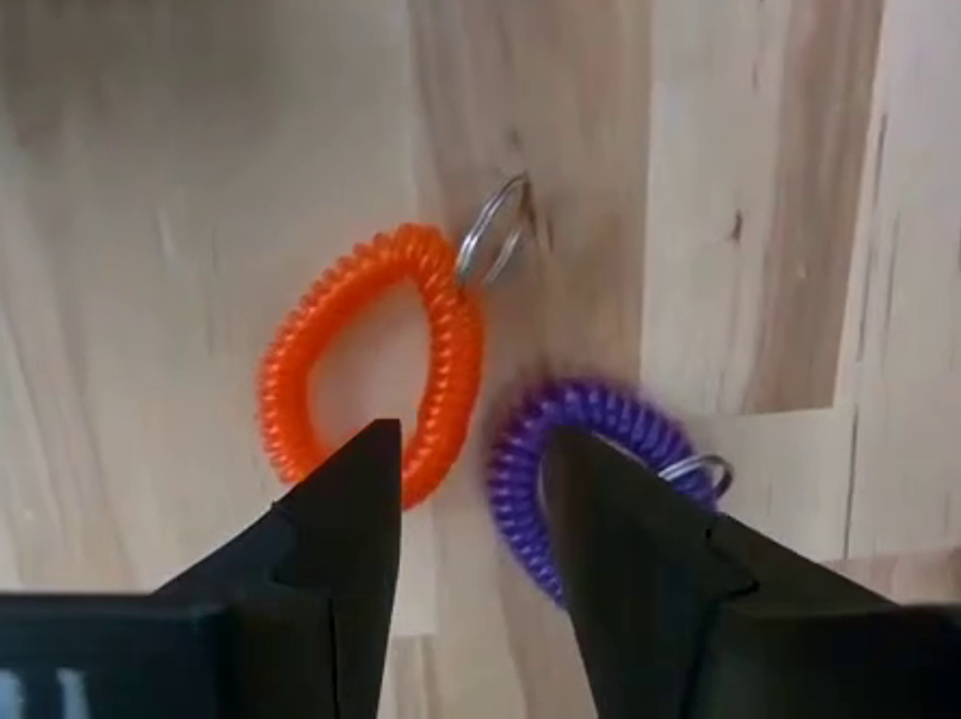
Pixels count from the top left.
The horizontal and vertical correction to target the orange keychain near [370, 359] is 0.8 in left and 0.1 in up.
The horizontal and vertical correction to target the purple keychain near [521, 478] is 0.4 in right and 0.8 in down.
The forward distance from the fingertips along the gripper's axis to the purple keychain near [521, 478] is 1.1 in.
Along the gripper's pointing direction, the orange keychain near [370, 359] lies ahead of the fingertips by 1.4 in.
